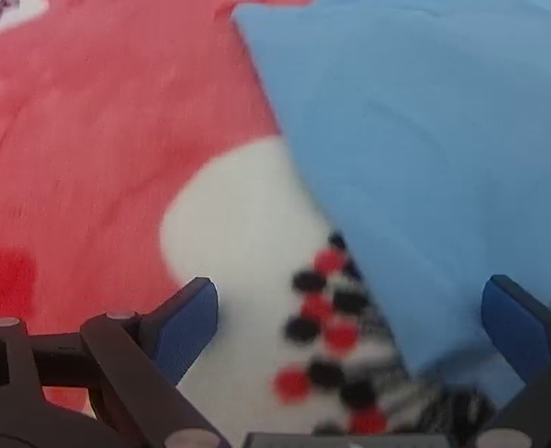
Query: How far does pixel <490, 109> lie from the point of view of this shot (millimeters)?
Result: Close to 220 mm.
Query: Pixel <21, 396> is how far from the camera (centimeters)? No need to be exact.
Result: Roughly 7 cm from the viewpoint.
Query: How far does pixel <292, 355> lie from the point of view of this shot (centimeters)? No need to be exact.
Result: 16 cm from the camera.
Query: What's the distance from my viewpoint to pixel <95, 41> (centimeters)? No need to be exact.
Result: Roughly 38 cm from the viewpoint.
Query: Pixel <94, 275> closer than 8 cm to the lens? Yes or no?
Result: No.
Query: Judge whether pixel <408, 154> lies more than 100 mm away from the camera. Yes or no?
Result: Yes.
